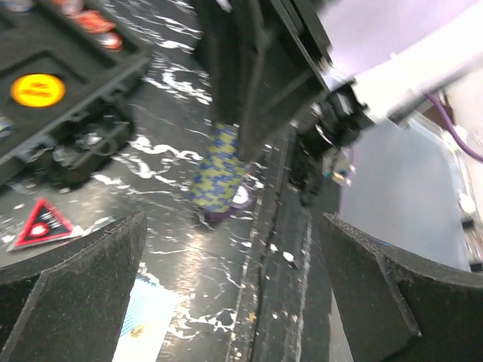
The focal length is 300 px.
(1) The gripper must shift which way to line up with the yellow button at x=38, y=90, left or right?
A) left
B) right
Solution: A)
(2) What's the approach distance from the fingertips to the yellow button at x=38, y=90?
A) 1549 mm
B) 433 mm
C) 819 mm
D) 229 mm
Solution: D)
